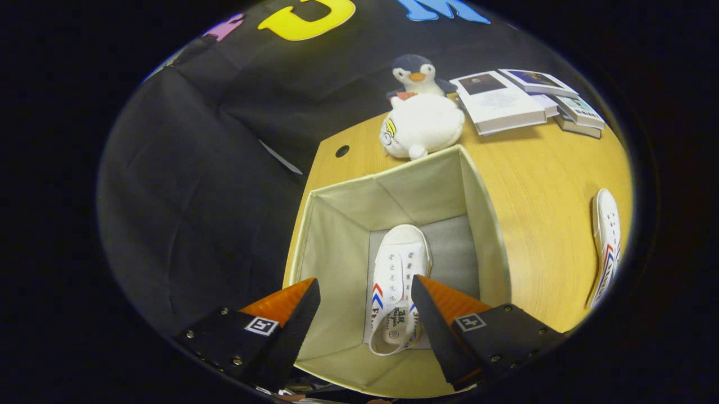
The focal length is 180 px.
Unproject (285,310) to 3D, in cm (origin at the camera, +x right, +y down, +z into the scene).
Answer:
(-4.9, 7.1, 9.0)

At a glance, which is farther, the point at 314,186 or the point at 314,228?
the point at 314,186

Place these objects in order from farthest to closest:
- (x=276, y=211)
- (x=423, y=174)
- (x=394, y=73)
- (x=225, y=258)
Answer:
(x=276, y=211) → (x=225, y=258) → (x=394, y=73) → (x=423, y=174)

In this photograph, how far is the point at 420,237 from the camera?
26.9 centimetres

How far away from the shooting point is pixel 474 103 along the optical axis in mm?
280

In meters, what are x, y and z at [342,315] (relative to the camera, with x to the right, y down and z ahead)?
(-0.034, 0.188, 0.238)

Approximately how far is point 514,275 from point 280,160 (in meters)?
1.078

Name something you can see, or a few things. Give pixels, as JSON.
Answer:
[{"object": "open storage box", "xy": [487, 235]}]

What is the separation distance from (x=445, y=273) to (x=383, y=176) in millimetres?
200

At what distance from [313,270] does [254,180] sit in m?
0.674

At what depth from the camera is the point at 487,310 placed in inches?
2.97

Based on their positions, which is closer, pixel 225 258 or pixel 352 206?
pixel 352 206

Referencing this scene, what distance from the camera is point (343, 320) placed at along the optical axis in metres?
0.236

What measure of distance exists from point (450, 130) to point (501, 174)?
137 mm

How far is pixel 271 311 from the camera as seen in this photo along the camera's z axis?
0.086m

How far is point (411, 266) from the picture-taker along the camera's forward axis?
250mm

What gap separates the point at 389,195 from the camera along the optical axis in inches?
9.06

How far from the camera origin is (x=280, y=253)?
0.729 metres
